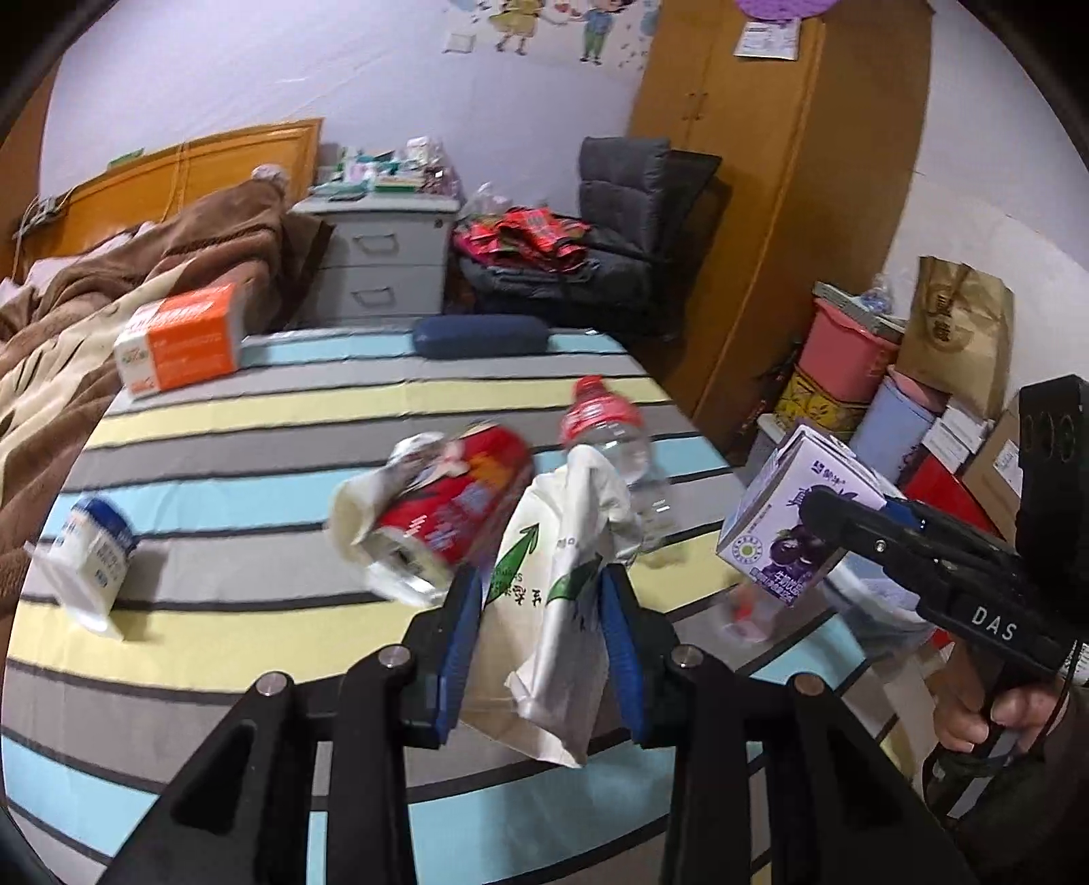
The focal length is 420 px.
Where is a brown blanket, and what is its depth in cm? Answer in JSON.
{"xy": [239, 235], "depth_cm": 60.1}
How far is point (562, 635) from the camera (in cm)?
9.5
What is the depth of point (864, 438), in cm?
82.6
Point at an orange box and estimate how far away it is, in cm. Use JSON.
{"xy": [202, 336], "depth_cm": 26.6}
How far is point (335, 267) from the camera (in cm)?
81.7
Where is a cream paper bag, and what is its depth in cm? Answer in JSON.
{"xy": [538, 671], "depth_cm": 9.1}
